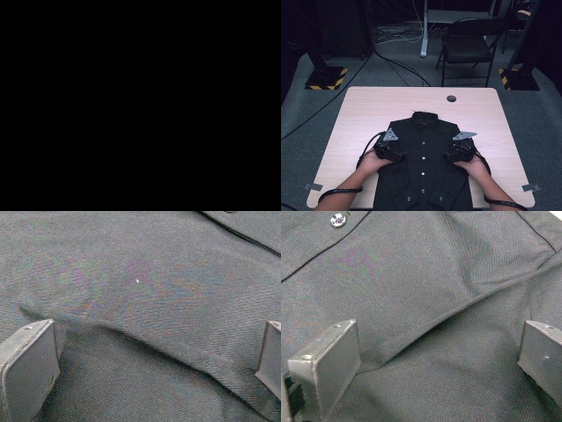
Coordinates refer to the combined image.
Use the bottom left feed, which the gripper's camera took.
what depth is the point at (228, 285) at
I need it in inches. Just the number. 4.7
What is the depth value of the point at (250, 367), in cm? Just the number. 9.7
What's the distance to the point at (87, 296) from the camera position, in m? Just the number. 0.116
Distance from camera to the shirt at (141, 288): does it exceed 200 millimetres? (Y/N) N
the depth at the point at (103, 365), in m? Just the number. 0.103
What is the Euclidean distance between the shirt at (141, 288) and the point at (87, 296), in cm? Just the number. 2.7
